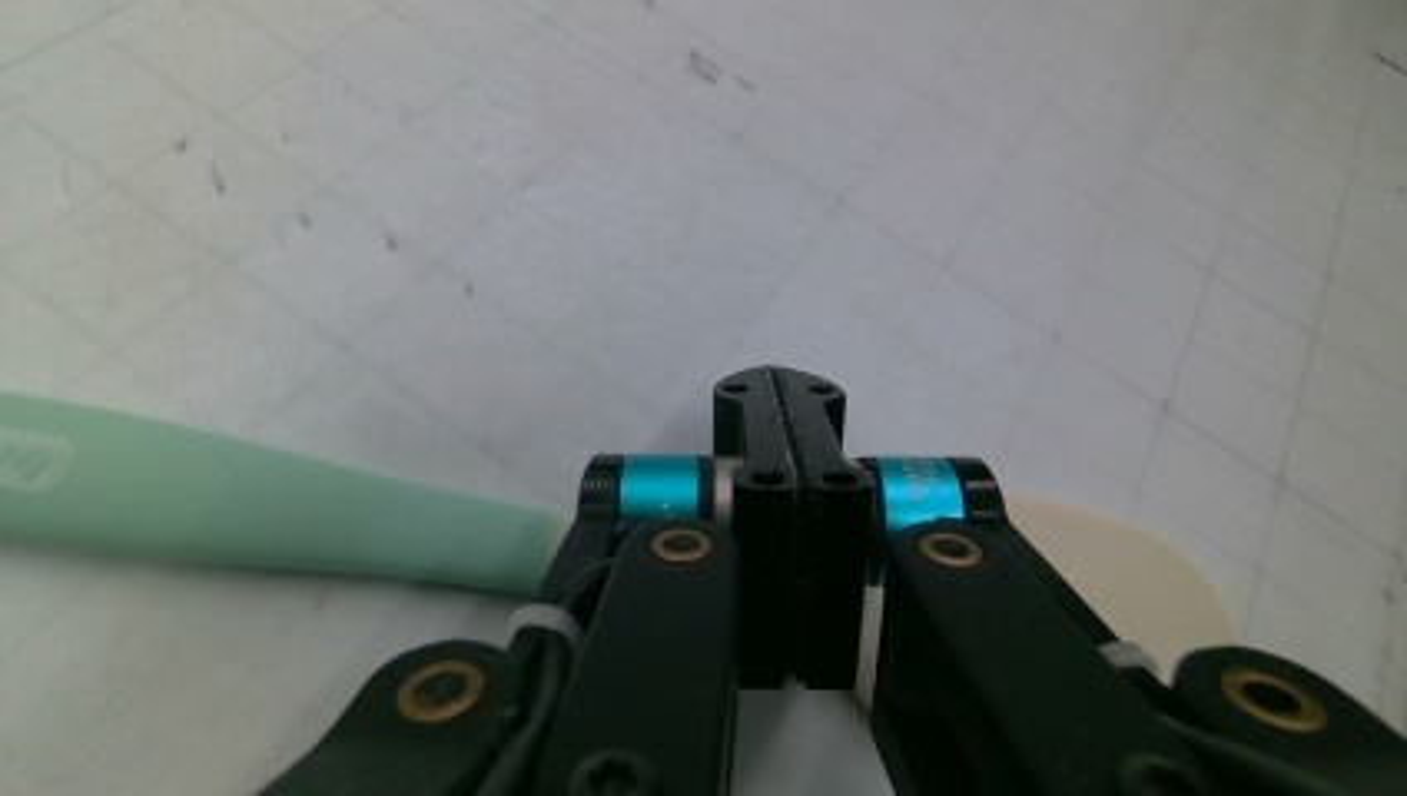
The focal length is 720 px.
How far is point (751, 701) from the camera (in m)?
0.099
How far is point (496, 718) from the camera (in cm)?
5.3
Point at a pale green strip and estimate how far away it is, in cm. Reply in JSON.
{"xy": [247, 499], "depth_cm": 9.5}
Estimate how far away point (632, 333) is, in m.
0.120
